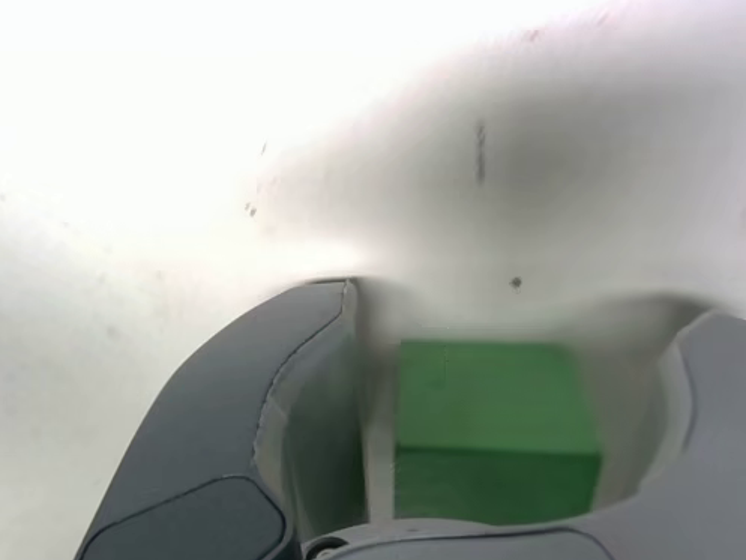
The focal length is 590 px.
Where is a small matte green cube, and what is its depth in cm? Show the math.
Pixel: (497, 446)
Edges: (396, 430), (597, 435)
Apparent size = √((597 - 396)² + (435 - 430)²) = 201 px
True size ≈ 4.0 cm
Depth = focal length × true size / apparent size = 590 × 4.0 / 201 = 11.7 cm
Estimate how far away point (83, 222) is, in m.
0.140
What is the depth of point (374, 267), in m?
0.139
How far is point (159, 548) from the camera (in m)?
0.068
